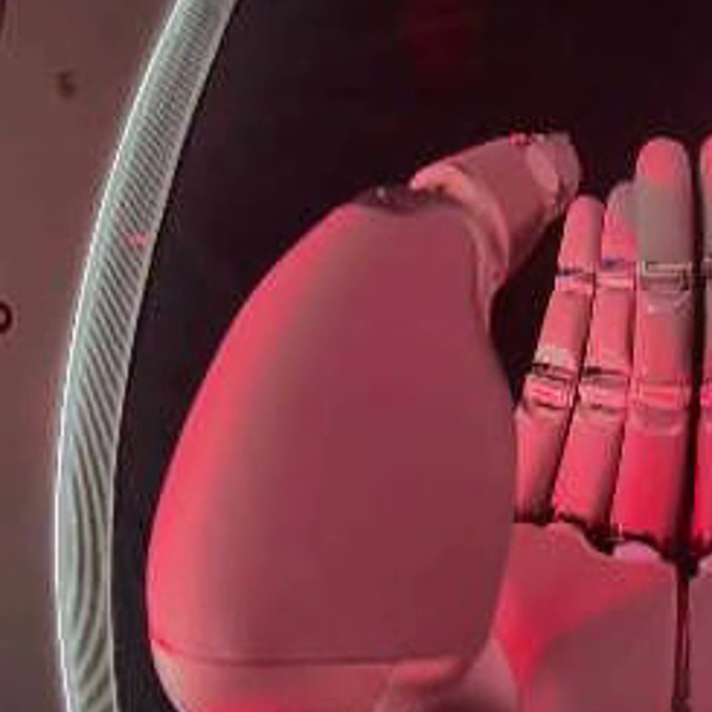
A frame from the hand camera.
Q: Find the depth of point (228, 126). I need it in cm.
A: Around 121 centimeters.
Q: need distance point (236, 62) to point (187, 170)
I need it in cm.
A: Around 36 centimeters.
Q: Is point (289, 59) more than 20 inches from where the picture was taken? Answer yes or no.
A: Yes.
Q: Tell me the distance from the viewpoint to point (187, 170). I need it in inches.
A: Around 52 inches.
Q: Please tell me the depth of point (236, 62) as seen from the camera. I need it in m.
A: Around 1.28 meters.
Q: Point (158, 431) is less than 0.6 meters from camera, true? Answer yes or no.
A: No.
